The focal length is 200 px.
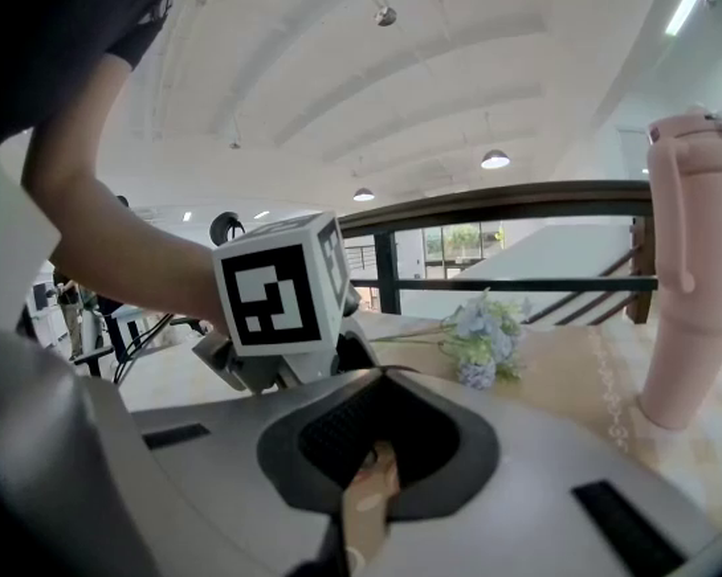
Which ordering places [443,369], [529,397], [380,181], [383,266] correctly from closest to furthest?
[529,397] → [443,369] → [383,266] → [380,181]

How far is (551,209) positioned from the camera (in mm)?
301

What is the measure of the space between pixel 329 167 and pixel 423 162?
2.94 meters

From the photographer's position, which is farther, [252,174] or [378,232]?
[252,174]

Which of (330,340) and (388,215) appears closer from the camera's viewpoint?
(330,340)

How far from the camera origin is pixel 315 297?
113mm

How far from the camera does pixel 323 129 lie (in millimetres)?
3917

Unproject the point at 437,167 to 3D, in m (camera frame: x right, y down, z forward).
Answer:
(2.446, -3.968, 5.512)

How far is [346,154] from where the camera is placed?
4.93 meters

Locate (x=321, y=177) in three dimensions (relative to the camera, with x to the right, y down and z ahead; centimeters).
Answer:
(-134.0, -349.7, 581.8)

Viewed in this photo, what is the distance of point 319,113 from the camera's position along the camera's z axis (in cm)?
332.5

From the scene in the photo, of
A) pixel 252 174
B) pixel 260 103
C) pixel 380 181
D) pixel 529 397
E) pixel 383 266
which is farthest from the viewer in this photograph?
pixel 380 181

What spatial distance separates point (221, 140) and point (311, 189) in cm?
303.4

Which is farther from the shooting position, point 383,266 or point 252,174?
point 252,174

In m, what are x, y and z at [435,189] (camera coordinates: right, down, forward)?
(2.838, -3.849, 6.849)

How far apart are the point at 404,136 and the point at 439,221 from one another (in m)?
5.26

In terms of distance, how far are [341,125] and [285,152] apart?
6.304ft

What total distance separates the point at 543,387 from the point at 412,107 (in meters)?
5.04

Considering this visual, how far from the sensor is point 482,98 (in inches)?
98.70

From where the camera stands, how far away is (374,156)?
5.15m

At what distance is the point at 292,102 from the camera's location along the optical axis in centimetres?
292.9

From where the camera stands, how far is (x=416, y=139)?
4233 mm

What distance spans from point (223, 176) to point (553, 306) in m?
7.11
